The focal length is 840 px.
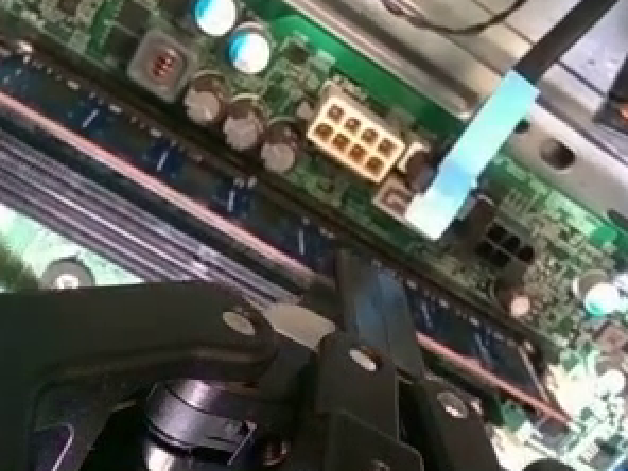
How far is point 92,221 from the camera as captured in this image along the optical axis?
185 millimetres

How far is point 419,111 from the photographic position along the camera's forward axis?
18.2 cm

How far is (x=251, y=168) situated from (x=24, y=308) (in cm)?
9.0

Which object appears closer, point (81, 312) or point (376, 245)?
point (81, 312)

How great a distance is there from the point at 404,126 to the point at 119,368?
10.5cm

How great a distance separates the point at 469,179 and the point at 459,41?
3.7cm

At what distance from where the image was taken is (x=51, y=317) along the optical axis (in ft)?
0.307

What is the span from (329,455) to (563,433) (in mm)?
143

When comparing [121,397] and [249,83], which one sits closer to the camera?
[121,397]

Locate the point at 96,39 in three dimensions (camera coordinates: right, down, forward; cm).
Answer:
(-4.4, -3.9, 17.4)

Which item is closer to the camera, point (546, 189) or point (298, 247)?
point (298, 247)

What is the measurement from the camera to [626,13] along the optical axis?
0.190 metres

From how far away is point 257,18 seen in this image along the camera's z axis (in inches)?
6.81

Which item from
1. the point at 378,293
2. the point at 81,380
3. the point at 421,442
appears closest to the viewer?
the point at 81,380

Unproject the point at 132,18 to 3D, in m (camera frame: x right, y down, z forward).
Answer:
(-0.036, -0.043, 0.173)

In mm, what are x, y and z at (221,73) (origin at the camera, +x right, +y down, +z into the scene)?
(-19, -33, 176)

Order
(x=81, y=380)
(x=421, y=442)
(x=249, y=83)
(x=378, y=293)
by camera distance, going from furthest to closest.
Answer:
(x=249, y=83), (x=378, y=293), (x=421, y=442), (x=81, y=380)

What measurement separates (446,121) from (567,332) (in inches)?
2.43

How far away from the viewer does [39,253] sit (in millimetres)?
193

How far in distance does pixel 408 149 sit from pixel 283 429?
0.082 meters

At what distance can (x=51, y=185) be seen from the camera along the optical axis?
182mm

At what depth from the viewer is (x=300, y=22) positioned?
17.4 cm

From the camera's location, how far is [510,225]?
19.1cm
